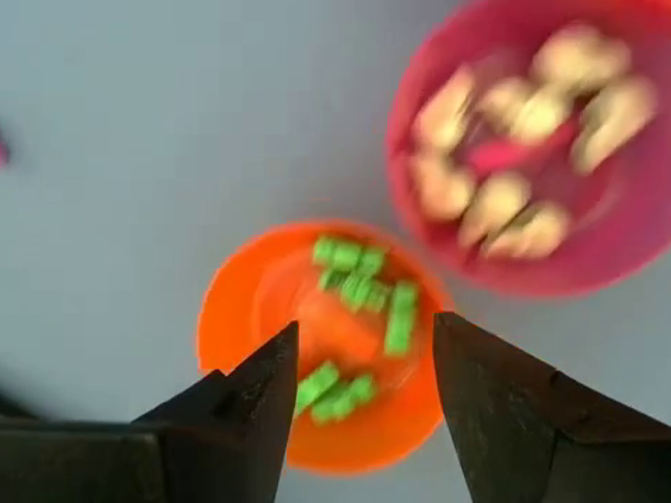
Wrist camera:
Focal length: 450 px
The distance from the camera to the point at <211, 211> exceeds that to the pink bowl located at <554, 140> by 43 mm.
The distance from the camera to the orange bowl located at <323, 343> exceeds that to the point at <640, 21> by 68 mm.
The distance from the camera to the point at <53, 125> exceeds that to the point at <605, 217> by 46 mm.
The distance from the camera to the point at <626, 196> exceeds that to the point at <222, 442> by 159 mm.
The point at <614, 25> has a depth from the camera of 184 mm.
